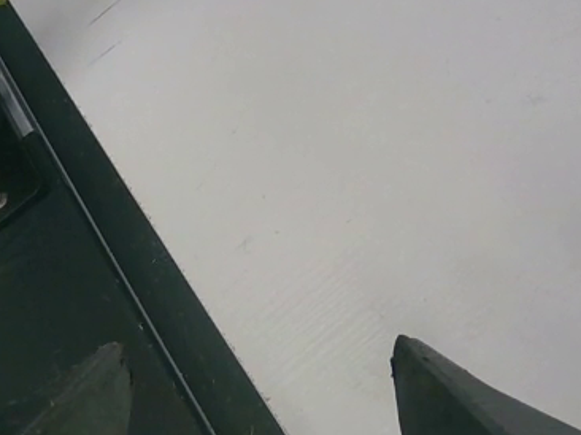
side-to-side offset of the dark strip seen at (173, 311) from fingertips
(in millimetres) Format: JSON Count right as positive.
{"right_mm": -57}
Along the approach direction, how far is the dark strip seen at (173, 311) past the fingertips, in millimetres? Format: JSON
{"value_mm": 148}
